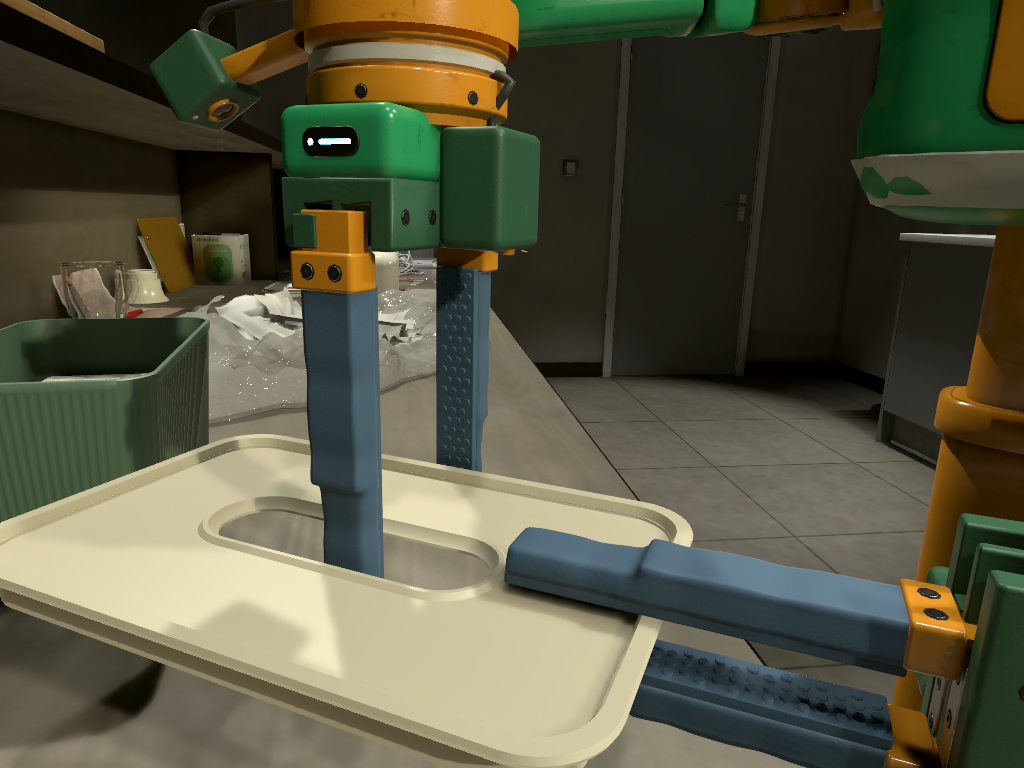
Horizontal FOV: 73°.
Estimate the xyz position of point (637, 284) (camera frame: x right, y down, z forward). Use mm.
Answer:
(736, -583, 4044)

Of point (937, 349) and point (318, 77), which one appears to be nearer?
point (318, 77)

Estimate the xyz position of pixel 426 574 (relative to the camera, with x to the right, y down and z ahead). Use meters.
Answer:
(-0.050, 0.112, 0.406)

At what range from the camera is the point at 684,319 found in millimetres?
4138

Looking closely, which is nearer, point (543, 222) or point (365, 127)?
point (365, 127)

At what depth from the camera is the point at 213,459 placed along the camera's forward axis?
29.1cm

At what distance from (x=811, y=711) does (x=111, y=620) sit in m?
0.176

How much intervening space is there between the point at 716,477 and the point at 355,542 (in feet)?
8.373

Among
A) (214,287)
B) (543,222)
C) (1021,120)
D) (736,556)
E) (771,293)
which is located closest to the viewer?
(736,556)

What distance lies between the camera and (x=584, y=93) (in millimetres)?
3737

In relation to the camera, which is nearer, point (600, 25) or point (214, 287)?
point (600, 25)

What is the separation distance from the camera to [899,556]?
204.0 cm

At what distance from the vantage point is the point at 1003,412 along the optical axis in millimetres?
505

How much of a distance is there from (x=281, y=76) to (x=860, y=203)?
3.317 metres

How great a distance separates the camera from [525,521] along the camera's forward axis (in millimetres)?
241

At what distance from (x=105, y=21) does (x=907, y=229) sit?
7.548 metres

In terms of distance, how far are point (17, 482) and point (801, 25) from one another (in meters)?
0.500

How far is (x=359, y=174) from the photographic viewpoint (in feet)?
0.628

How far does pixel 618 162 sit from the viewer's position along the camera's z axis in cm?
383.8

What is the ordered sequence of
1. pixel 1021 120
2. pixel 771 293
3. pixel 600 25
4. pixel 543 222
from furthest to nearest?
pixel 771 293 > pixel 543 222 > pixel 600 25 > pixel 1021 120

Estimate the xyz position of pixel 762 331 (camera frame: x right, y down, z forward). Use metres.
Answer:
(1.535, -0.322, 4.227)

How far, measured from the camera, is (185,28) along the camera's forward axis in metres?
7.047

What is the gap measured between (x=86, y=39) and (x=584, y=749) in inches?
40.47
